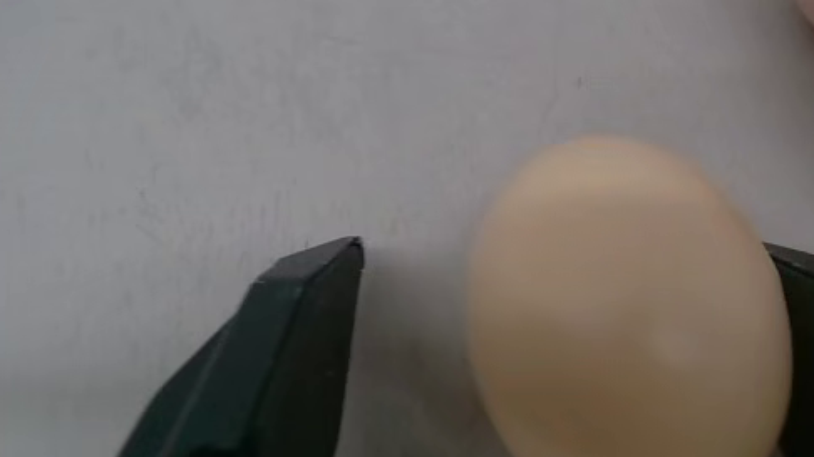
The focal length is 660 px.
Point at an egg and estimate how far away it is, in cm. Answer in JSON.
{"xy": [630, 359], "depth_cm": 7.2}
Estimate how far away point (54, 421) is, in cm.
9.9
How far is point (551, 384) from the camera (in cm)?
7.5
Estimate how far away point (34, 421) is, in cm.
9.9
